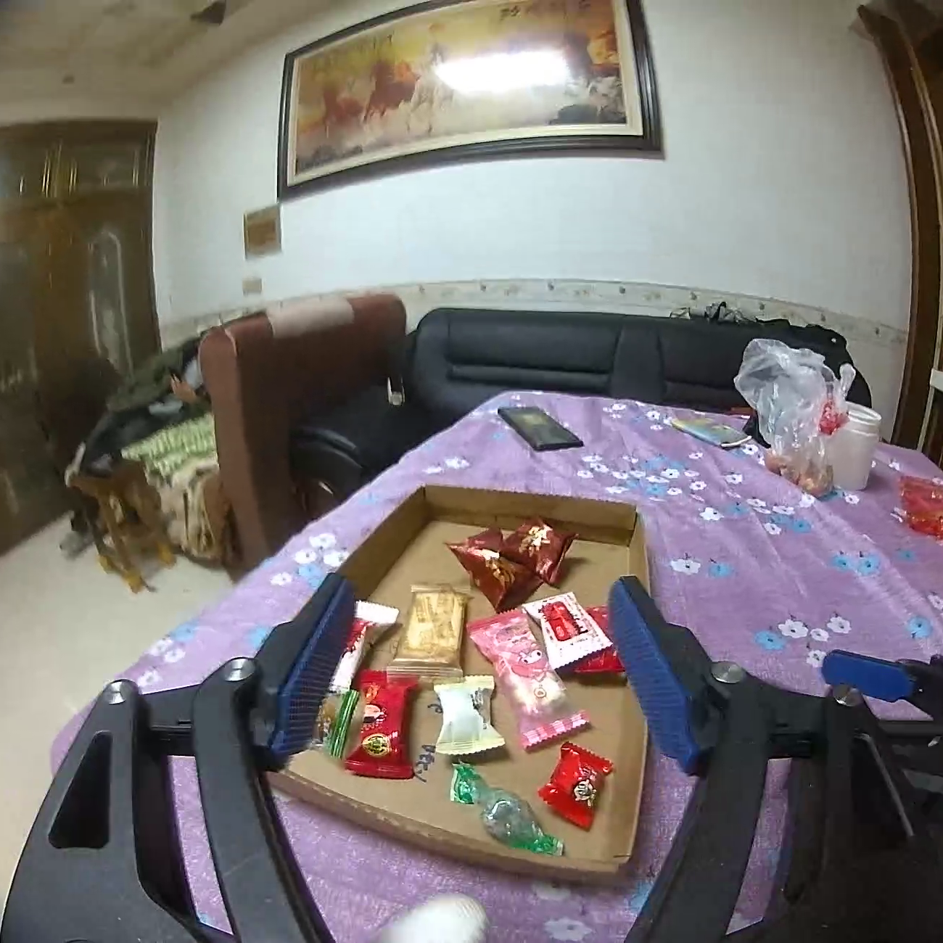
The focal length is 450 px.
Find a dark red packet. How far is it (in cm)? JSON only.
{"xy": [536, 545], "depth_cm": 34.5}
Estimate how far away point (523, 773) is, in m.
0.191
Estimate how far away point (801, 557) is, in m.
0.346
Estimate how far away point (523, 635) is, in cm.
26.5
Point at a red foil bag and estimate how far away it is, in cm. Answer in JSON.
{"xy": [580, 774], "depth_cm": 17.6}
